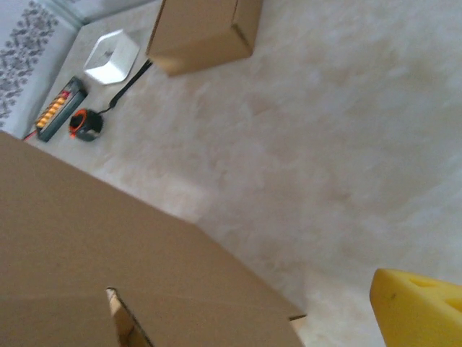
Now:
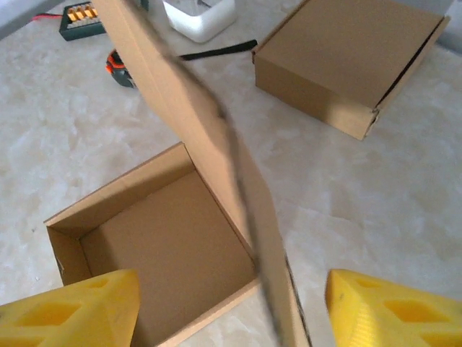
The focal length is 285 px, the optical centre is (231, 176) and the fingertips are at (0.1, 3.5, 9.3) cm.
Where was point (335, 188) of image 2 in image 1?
[248, 97]
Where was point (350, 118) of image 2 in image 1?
[229, 46]
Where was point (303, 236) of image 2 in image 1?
[242, 143]
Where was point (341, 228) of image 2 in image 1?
[264, 119]
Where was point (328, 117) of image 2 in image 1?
[220, 58]
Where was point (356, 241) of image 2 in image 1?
[278, 119]
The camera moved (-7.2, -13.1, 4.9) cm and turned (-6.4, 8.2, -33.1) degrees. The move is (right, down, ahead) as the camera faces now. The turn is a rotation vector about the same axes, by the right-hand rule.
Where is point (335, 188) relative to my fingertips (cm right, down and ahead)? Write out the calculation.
Same point in image 1: (248, 97)
Lens distortion: small
Without the rotation = (248, 97) rotated by (6.4, -8.2, 33.1) degrees = (260, 76)
Parallax in y = 76 - 188 = -112 px
Pixels from centre = 76 - 176 = -100 px
Depth = (focal length * move down - pixels from centre * move ahead) / parallax = (285 * (-13.1) - (-100) * 4.9) / (-112) = (-3733.5 - (-490)) / (-112) = -3243.5 / (-112) = 29.0 cm
Right of the camera = (x - centre x) * depth / focal length = (335 - 231) * 29.0 / 285 = 10.6 cm
Down from the camera = (y - centre y) * depth / focal length = (188 - 176) * 29.0 / 285 = 1.2 cm
From the fingertips = (right, down, depth) - fingertips = (10.6, 1.2, 29.0) - (0.1, 3.5, 9.3) = (10.5, -2.3, 19.7) cm
Between the fingers? no
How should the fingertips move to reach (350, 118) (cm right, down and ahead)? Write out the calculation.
Same point in image 1: (229, 46)
Lens distortion: small
Without the rotation = (229, 46) rotated by (6.4, -8.2, 33.1) degrees = (274, 18)
Parallax in y = 18 - 118 = -100 px
Pixels from centre = 18 - 176 = -158 px
Depth = (focal length * move down - pixels from centre * move ahead) / parallax = (285 * (-13.1) - (-158) * 4.9) / (-100) = (-3733.5 - (-774.2)) / (-100) = -2959.3 / (-100) = 29.6 cm
Right of the camera = (x - centre x) * depth / focal length = (350 - 231) * 29.6 / 285 = 12.4 cm
Down from the camera = (y - centre y) * depth / focal length = (118 - 176) * 29.6 / 285 = -6.0 cm
From the fingertips = (right, down, depth) - fingertips = (12.4, -6.0, 29.6) - (0.1, 3.5, 9.3) = (12.3, -9.5, 20.3) cm
Between the fingers? no
